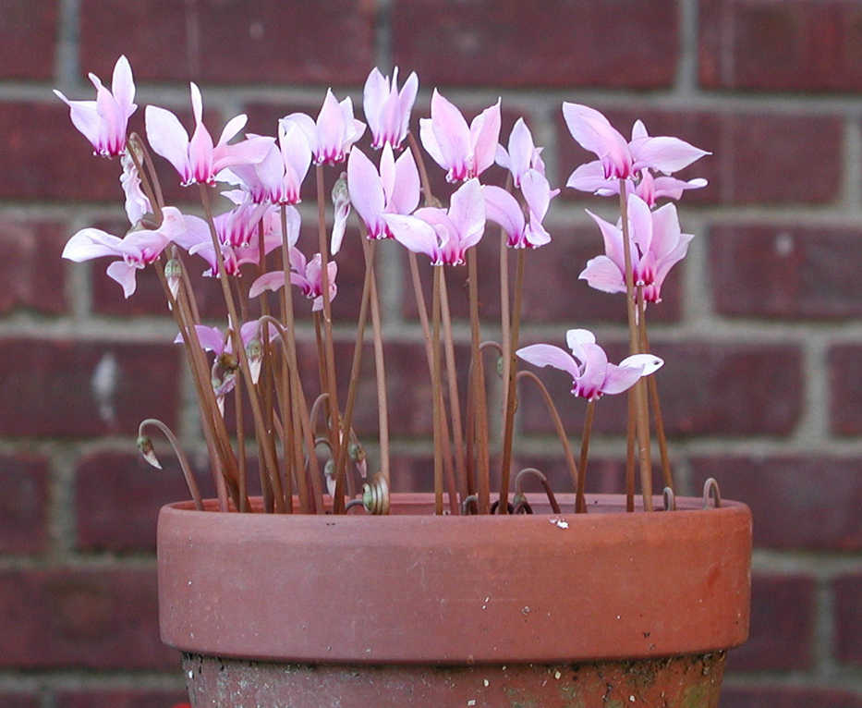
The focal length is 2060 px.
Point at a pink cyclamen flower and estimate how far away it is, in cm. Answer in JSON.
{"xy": [591, 364], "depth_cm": 59.6}
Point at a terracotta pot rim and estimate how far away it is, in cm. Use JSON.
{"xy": [458, 582], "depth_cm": 56.6}
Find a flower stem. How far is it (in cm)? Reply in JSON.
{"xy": [329, 334], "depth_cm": 62.9}
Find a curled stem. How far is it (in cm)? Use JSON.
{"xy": [178, 457], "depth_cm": 65.5}
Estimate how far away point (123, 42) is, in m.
0.889
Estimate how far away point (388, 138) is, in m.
0.615
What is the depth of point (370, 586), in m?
0.568
